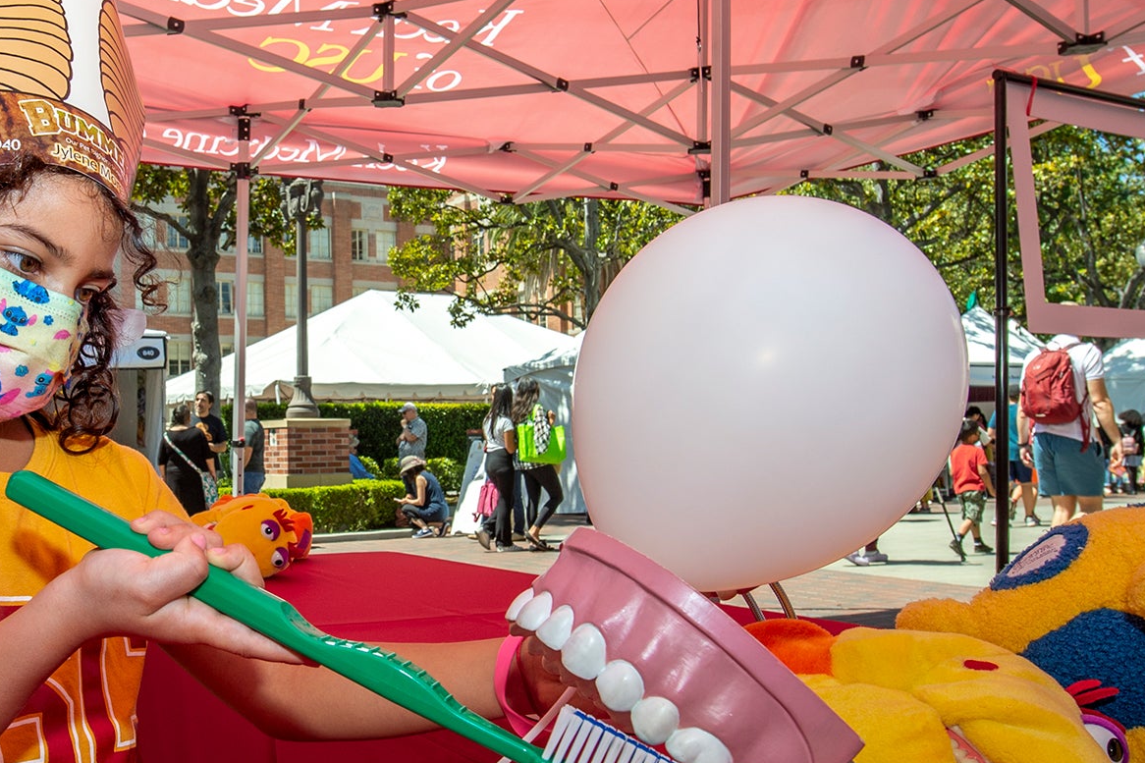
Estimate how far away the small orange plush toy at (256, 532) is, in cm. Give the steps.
Edge pixels: (224, 496), (304, 558)
Actual size ≈ 30.9 cm
Size in pixels = sqrt((304 - 224)^2 + (558 - 496)^2) = 101 px
Focal length ≈ 1060 px
Distance = focal length * actual size / size in pixels = 1060 * 30.9 / 101 = 324.3 cm
